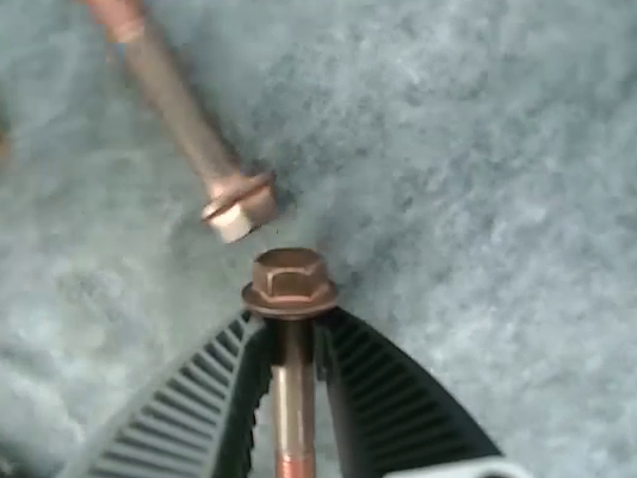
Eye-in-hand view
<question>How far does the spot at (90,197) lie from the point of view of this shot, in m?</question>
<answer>0.135 meters</answer>
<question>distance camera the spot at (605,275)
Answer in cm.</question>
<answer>13.1 centimeters</answer>
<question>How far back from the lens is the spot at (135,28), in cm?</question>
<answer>12.1 centimeters</answer>
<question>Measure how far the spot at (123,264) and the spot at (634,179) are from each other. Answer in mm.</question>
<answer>126 millimeters</answer>
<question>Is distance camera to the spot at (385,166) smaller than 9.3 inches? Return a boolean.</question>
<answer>True</answer>
